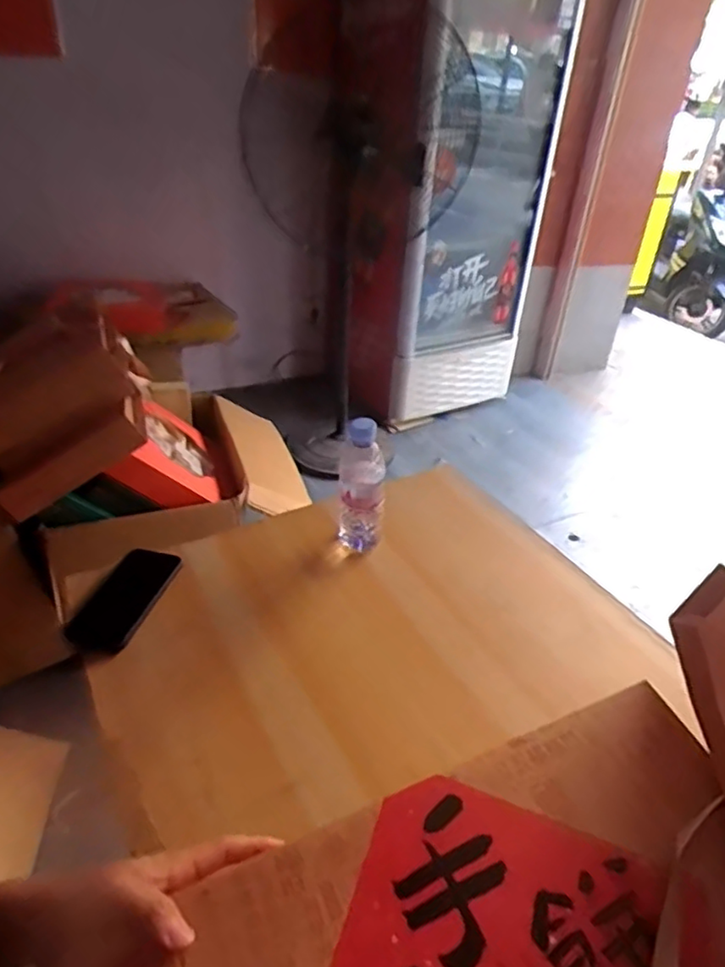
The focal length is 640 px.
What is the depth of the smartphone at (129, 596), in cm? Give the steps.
Edges: (159, 552), (80, 654)
Real size across the view ≈ 15.3 cm
Size in pixels = √((159 − 80)² + (654 − 552)²) = 129 px
Distance = focal length × real size / size in pixels = 640 × 15.3 / 129 = 75.9 cm
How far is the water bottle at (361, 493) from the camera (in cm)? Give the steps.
Edges: (361, 417), (361, 553)
Real size across the view ≈ 17.5 cm
Size in pixels = 553 − 417 = 136 px
Distance = focal length × real size / size in pixels = 640 × 17.5 / 136 = 82.4 cm
